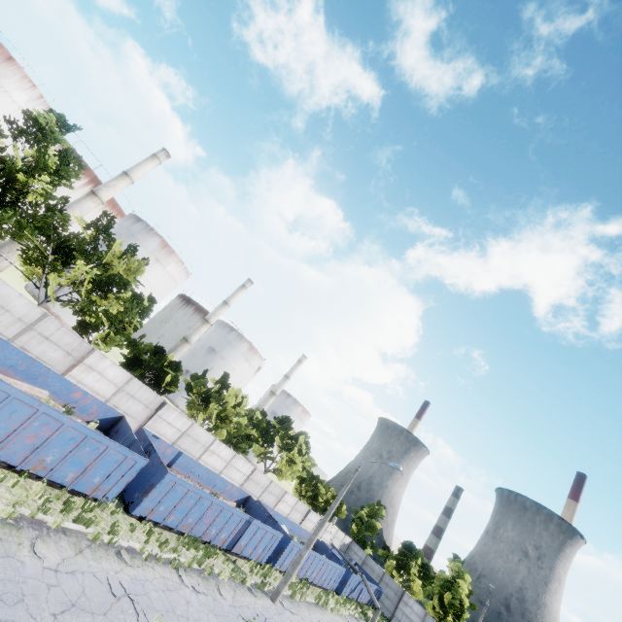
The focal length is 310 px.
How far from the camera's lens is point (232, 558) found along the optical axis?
18594 millimetres

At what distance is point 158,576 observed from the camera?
11922mm

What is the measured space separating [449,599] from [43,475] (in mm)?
46430

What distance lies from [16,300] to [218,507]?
14.6m

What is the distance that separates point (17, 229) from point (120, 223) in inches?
1250

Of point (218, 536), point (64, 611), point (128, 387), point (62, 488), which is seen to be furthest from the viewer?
point (128, 387)

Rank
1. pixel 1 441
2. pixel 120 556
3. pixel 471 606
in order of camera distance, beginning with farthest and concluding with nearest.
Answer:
pixel 471 606
pixel 120 556
pixel 1 441

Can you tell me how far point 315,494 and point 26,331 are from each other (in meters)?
33.3

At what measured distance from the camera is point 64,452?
11.5 meters

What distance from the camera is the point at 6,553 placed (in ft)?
26.4

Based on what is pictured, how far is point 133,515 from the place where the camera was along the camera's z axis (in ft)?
46.0

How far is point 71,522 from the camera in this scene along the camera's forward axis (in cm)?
1081

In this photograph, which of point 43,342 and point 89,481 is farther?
point 43,342

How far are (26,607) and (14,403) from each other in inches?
227

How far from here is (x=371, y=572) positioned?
135 ft

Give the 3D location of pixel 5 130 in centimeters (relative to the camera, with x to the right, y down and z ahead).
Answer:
(-3372, -1989, 3431)

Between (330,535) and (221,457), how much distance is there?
81.3ft

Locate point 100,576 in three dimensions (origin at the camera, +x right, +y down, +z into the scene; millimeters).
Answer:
(-6565, 8293, 9703)

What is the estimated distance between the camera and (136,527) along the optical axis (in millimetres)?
13070

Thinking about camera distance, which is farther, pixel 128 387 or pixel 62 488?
pixel 128 387

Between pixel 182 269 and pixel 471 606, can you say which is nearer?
pixel 471 606

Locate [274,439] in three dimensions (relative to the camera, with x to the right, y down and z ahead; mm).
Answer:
(-4215, 14893, 35969)

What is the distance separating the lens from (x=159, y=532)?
48.5ft
